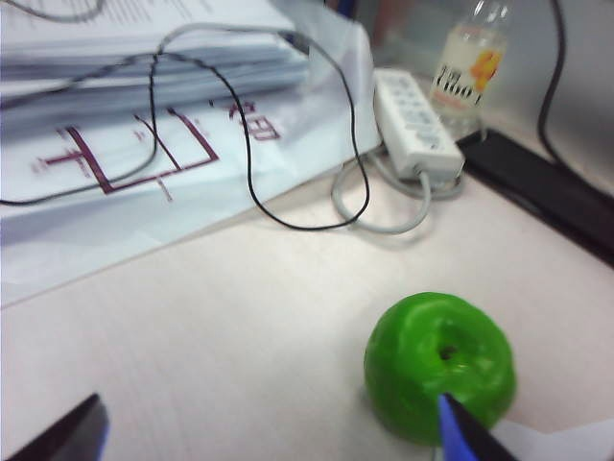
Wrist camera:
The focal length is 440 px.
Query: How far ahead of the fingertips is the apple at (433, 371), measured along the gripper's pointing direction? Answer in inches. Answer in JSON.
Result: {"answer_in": 3.4}
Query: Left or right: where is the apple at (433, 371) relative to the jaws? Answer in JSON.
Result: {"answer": "right"}
